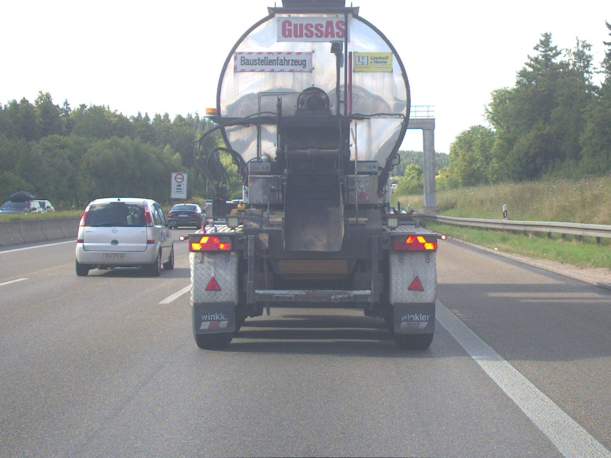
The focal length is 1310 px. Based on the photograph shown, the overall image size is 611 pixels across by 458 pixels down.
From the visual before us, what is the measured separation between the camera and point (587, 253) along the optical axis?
31.8 m

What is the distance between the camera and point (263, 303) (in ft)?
41.1

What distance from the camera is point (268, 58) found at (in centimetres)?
1331

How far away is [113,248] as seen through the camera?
25230 mm

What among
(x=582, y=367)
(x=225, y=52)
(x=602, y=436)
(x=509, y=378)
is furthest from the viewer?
(x=225, y=52)

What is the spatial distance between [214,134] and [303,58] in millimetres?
1302

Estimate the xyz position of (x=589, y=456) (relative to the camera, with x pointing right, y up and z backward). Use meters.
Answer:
(1.71, -1.36, -7.87)

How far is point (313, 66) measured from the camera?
13.3 meters

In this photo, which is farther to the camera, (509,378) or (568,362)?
(568,362)

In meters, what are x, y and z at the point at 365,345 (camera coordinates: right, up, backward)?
(0.63, -1.22, -13.72)

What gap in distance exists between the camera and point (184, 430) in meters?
8.68

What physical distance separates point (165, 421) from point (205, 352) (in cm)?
411

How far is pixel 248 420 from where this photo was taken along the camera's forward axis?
9.11 metres

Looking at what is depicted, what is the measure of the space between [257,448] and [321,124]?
18.5 ft

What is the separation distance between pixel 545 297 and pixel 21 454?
1386cm

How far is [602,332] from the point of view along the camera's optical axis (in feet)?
49.4

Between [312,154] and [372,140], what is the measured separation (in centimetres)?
68

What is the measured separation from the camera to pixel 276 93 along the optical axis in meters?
13.2

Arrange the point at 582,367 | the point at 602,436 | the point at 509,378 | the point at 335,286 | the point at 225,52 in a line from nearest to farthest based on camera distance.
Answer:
the point at 602,436 < the point at 509,378 < the point at 582,367 < the point at 225,52 < the point at 335,286

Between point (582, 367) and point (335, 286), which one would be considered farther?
point (335, 286)

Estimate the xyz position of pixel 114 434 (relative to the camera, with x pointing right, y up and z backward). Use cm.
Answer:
(-123, -131, -844)

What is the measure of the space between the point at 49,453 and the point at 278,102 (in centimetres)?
613

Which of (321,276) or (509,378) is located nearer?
(509,378)
